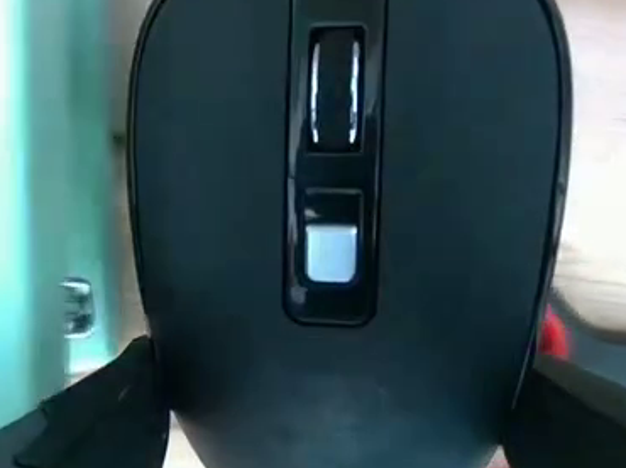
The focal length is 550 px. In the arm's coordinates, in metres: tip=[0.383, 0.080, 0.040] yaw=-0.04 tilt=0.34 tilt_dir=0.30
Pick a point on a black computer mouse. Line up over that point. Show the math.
Black computer mouse: pixel (344, 232)
Going straight down, the gripper lands at: (335, 367)
Error right in the image: about -0.009 m
Error up in the image: about 0.031 m
Image right, in the arm's axes = (cos(yaw), sin(yaw)) = (cos(-0.04), sin(-0.04)) = (0.999, -0.040)
Image up, in the arm's axes = (-sin(yaw), cos(yaw)) = (0.040, 0.999)
Move = error right * image right + error up * image up = -0.009 * (0.999, -0.040) + 0.031 * (0.040, 0.999) = (-0.008, 0.031) m
New position = tip + move = (0.383, 0.080) + (-0.008, 0.031) = (0.375, 0.111) m
Distance to move = sqrt((-0.008)^2 + 0.031^2) = 0.032 m
Already lined up (within 0.02 m)? 0.032 >= 0.02, so no
